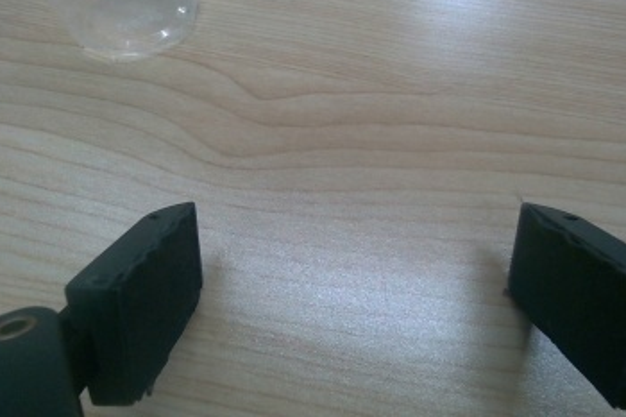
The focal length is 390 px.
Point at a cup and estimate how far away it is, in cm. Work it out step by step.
Position in the image: (127, 18)
Edges: (65, 25), (194, 25)
Span in pixels = 194 - 65 = 129 px
True span ≈ 5.1 cm
Distance = focal length · true span / span in pixels = 390 · 5.1 / 129 = 15.4 cm
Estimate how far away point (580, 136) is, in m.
0.126
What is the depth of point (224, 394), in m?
0.090
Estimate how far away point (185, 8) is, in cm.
15.7
